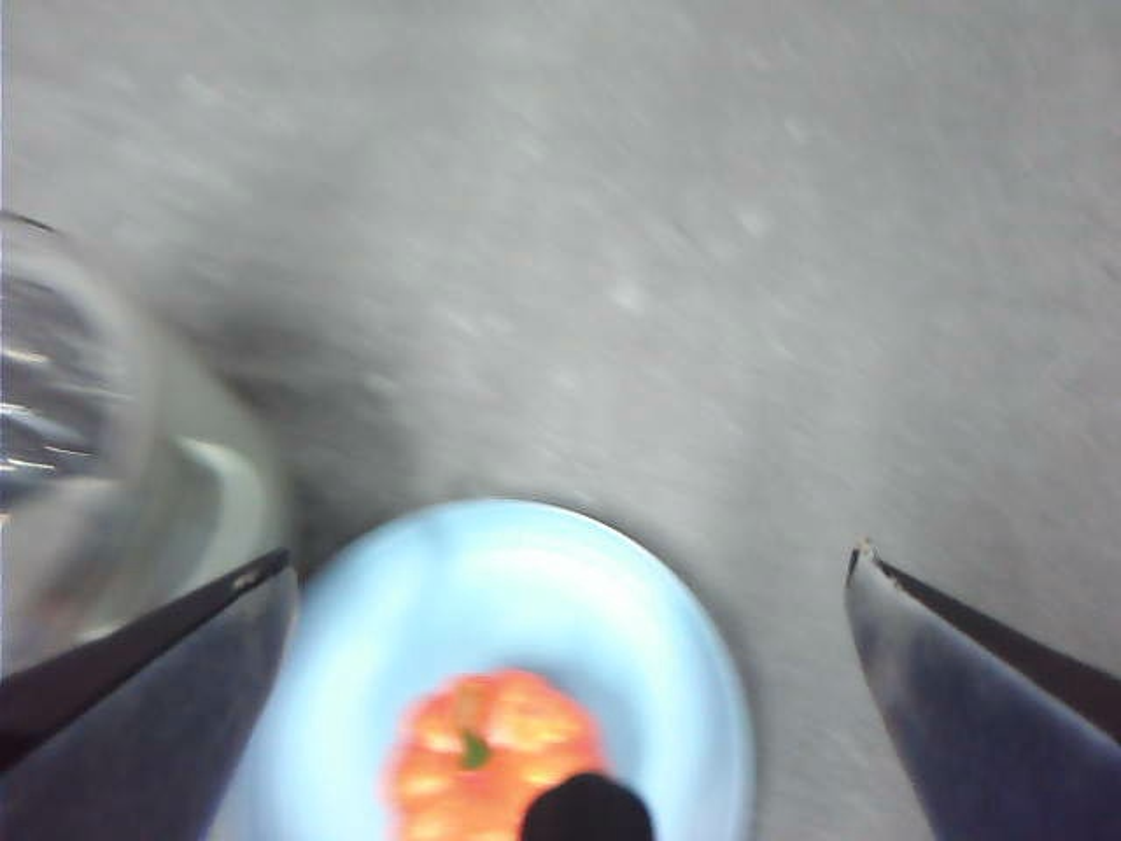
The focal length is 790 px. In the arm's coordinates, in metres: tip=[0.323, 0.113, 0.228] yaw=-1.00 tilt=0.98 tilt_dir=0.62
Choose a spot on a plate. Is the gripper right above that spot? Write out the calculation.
Plate: pixel (526, 607)
Spot straight below the gripper: (603, 774)
Offset right in the picture ≈ -0.035 m
Offset up in the picture ≈ 0.077 m
Picture right, in the arm's axes = (cos(yaw), sin(yaw)) = (cos(-1.00), sin(-1.00)) = (0.540, -0.841)
Picture up, in the arm's axes = (-sin(yaw), cos(yaw)) = (0.841, 0.540)
Move = offset right * picture right + offset up * picture up = -0.035 * (0.540, -0.841) + 0.077 * (0.841, 0.540) = (0.046, 0.071) m
Target = tip + move = (0.323, 0.113) + (0.046, 0.071) = (0.369, 0.184) m
Length of the move = sqrt(0.046^2 + 0.071^2) = 0.085 m
Lined up (within 0.02 m)? 0.085 >= 0.02, so no
